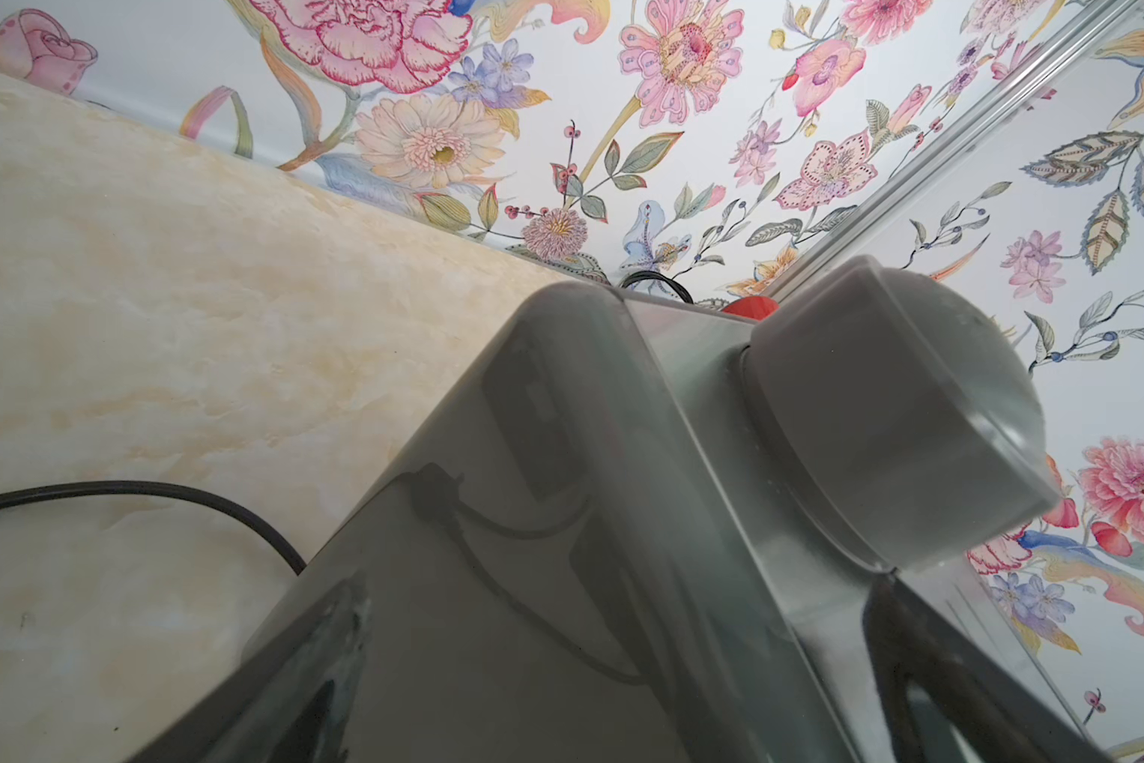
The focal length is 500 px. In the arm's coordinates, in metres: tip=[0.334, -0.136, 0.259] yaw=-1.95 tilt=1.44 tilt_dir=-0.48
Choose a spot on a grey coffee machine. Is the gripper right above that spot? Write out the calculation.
Grey coffee machine: at (604, 592)
Going straight down, the gripper lands at: (620, 606)
Gap right in the picture: about -0.002 m
Gap up in the picture: about 0.003 m
Picture right, in the arm's axes = (cos(yaw), sin(yaw)) = (cos(-1.95), sin(-1.95)) = (-0.370, -0.929)
Picture up, in the arm's axes = (-sin(yaw), cos(yaw)) = (0.929, -0.370)
Move = gap right * picture right + gap up * picture up = -0.002 * (-0.370, -0.929) + 0.003 * (0.929, -0.370) = (0.004, 0.001) m
Target = tip + move = (0.334, -0.136) + (0.004, 0.001) = (0.338, -0.135) m
Length of the move = sqrt(0.004^2 + 0.001^2) = 0.004 m
Lined up (within 0.02 m)? 0.004 < 0.02, so yes
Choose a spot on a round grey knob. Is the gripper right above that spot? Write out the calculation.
Round grey knob: at (923, 352)
Going straight down, the gripper lands at: (620, 606)
Gap right in the picture: about 0.038 m
Gap up in the picture: about 0.041 m
Picture right, in the arm's axes = (cos(yaw), sin(yaw)) = (cos(-1.95), sin(-1.95)) = (-0.370, -0.929)
Picture up, in the arm's axes = (-sin(yaw), cos(yaw)) = (0.929, -0.370)
Move = gap right * picture right + gap up * picture up = 0.038 * (-0.370, -0.929) + 0.041 * (0.929, -0.370) = (0.024, -0.050) m
Target = tip + move = (0.334, -0.136) + (0.024, -0.050) = (0.358, -0.186) m
Length of the move = sqrt(0.024^2 + (-0.050)^2) = 0.055 m
Lined up (within 0.02 m)? 0.055 >= 0.02, so no
